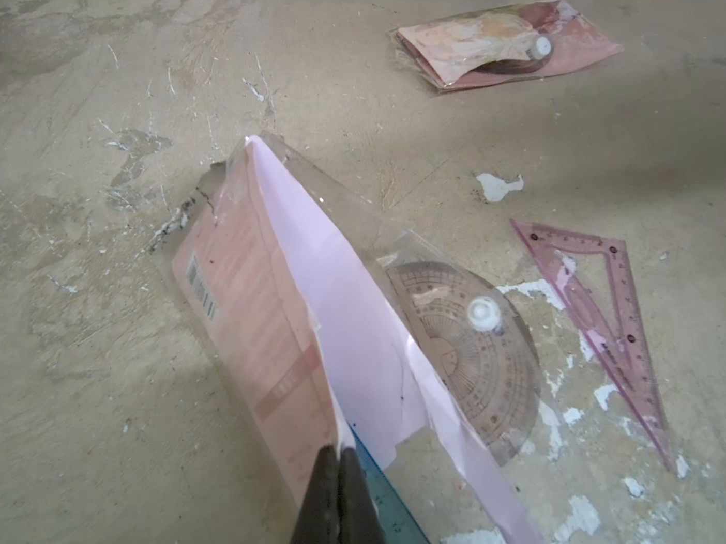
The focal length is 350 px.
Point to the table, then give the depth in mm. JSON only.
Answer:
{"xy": [9, 344], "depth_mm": 149}

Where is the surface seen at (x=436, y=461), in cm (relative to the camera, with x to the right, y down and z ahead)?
(3.2, 7.8, 15.4)

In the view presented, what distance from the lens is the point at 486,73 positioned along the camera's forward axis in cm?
26.9

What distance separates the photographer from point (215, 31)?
260 millimetres

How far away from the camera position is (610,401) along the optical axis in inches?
6.90

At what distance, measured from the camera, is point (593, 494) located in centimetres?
15.7

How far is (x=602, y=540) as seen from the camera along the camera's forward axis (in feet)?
0.493

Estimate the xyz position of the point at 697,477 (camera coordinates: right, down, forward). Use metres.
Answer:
(0.149, 0.087, 0.166)

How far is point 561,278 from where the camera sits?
20.1 cm

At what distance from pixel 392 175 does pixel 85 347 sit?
0.606ft

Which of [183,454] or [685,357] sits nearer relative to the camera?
[183,454]

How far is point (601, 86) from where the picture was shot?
0.279 m

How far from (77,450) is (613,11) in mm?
486

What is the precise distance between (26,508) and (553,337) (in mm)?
243

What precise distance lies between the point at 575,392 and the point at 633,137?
18.7 cm

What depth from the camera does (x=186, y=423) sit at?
14.6 centimetres

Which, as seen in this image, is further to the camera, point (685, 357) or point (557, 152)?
point (557, 152)

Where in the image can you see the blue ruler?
(400, 512)

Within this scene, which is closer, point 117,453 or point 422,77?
point 117,453
